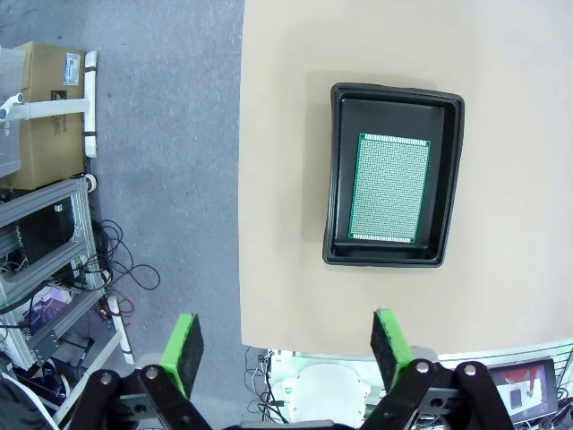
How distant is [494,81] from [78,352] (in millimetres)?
2421

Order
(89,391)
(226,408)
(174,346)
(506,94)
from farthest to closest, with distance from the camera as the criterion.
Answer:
(226,408) → (506,94) → (174,346) → (89,391)

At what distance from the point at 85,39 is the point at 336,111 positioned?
1465 millimetres

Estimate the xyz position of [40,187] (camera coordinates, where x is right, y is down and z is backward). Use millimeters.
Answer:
(-1028, -128, -1060)

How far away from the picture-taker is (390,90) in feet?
0.924

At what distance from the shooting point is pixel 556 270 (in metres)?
0.355

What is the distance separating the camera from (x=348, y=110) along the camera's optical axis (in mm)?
321

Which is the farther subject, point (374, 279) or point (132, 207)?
point (132, 207)

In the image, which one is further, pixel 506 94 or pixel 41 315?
pixel 41 315

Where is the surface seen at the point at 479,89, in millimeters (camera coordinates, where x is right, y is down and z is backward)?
(216, -145, -297)

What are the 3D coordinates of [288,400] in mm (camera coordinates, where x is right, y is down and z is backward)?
(3, 372, -586)

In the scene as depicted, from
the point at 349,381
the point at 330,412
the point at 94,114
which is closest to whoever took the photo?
the point at 330,412

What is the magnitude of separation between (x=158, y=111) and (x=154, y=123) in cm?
5.3

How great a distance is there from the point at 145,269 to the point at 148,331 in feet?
1.381

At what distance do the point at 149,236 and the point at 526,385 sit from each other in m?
1.519

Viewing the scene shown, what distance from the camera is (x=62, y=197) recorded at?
3.621 ft

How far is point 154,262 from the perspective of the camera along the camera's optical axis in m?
1.448

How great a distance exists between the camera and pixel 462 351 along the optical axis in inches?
16.21

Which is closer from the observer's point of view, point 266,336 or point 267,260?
point 267,260

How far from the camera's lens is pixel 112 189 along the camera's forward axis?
4.409 ft

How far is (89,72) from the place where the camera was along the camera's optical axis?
1.131 metres

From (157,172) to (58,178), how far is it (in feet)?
1.484

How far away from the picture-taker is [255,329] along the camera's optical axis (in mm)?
428
